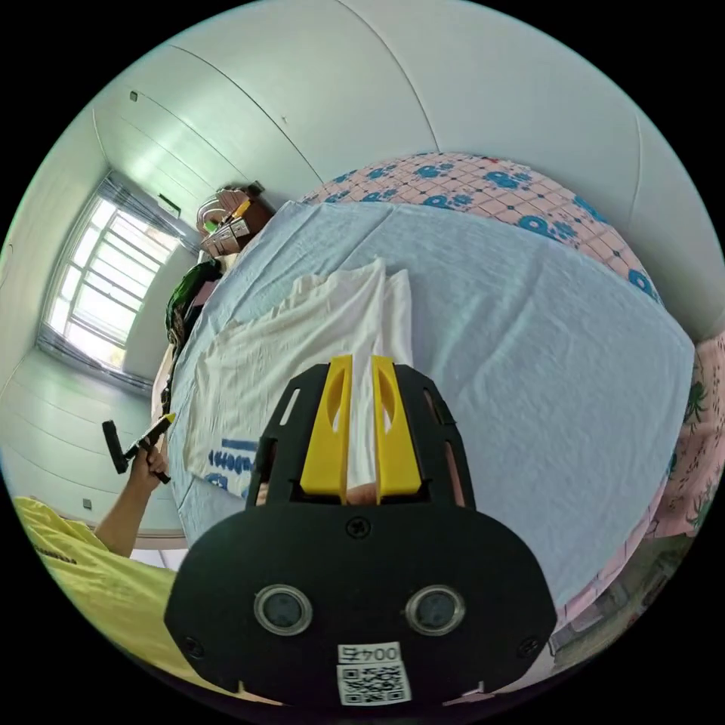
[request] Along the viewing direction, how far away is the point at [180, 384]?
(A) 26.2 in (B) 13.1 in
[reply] (A)
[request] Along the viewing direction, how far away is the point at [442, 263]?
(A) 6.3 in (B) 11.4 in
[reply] (B)
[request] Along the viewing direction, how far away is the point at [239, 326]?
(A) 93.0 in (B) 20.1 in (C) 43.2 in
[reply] (B)
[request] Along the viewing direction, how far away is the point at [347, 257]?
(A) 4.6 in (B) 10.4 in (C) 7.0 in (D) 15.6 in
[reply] (D)
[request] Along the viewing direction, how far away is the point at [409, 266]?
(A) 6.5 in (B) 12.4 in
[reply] (B)
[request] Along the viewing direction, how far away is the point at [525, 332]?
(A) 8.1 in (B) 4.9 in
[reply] (A)
